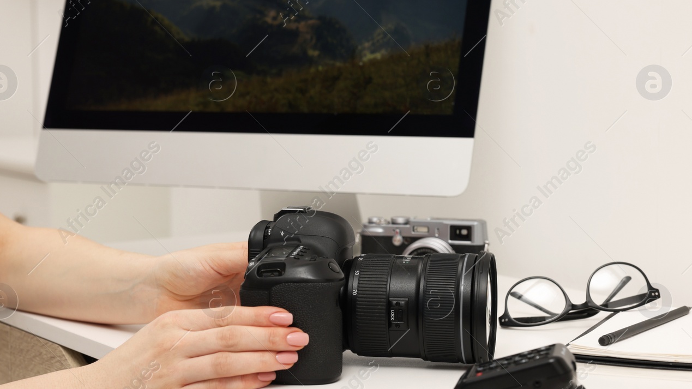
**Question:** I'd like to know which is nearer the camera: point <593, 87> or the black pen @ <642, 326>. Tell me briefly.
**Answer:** The black pen @ <642, 326> is nearer the lens.

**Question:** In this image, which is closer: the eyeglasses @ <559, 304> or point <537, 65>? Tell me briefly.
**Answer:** Closer: the eyeglasses @ <559, 304>

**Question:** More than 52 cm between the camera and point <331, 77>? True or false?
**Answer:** True.

